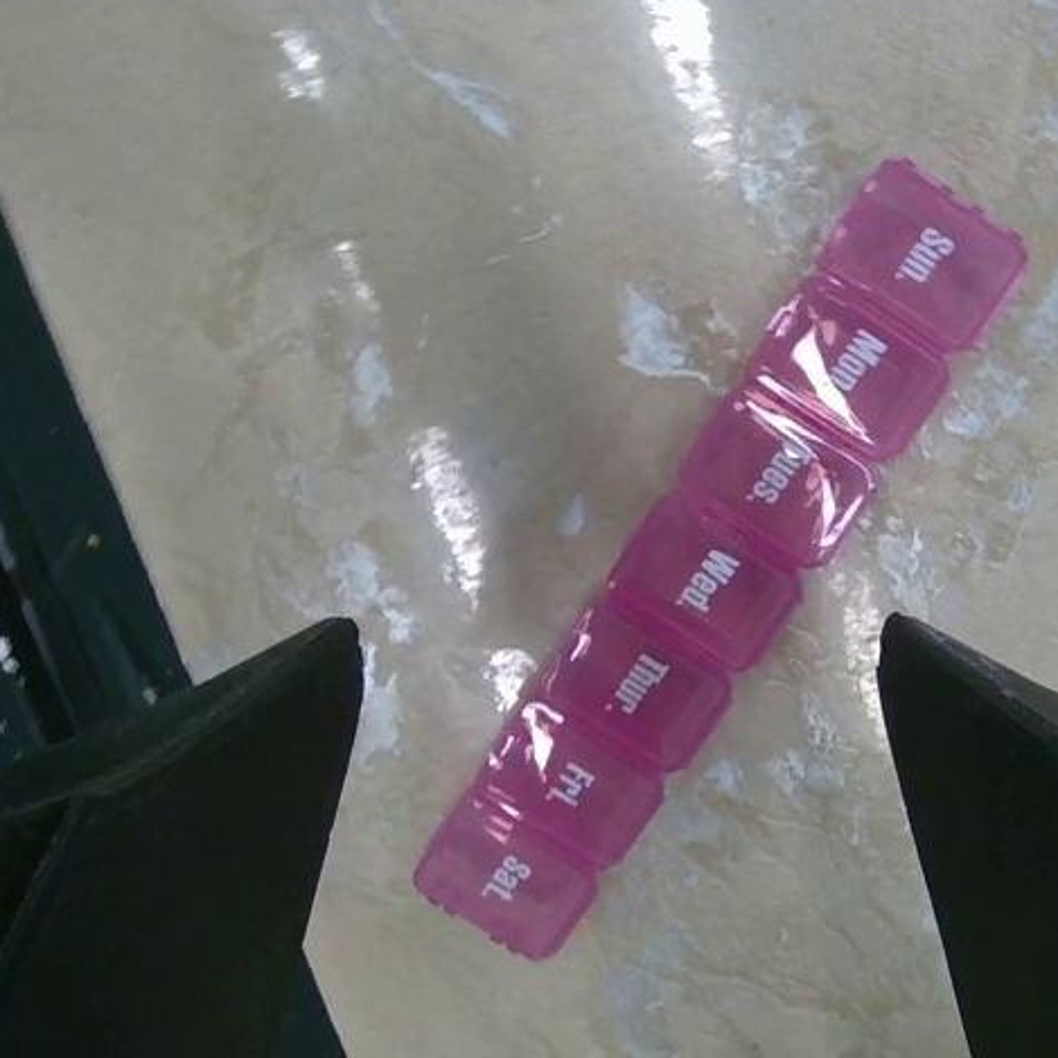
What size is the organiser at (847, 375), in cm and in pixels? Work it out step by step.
Actual size ≈ 19.6 cm
Opposite edges: (475, 923), (962, 203)
Size in the image = √((962 - 475)² + (923 - 203)²) = 869 px
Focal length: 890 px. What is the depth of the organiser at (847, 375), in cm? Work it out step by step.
Depth = focal length · actual size / size in the image = 890 · 19.6 / 869 = 20.1 cm
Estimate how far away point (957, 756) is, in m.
0.113
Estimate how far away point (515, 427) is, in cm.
21.8
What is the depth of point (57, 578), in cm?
24.0
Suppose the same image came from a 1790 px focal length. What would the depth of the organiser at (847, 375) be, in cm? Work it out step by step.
Depth = focal length · actual size / size in the image = 1790 · 19.6 / 869 = 40.4 cm
